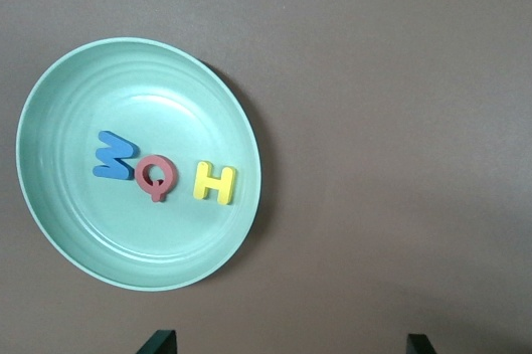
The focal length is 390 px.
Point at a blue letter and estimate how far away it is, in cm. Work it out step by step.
Position in the image: (115, 156)
Edges: (113, 178), (120, 137)
Size in pixels = √((120 − 113)² + (178 − 137)²) = 42 px
Real size ≈ 3.4 cm
Distance from the camera = focal length × real size / size in pixels = 390 × 3.4 / 42 = 31.6 cm
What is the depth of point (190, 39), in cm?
30.8
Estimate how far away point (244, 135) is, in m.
0.303
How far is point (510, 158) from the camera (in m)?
0.309
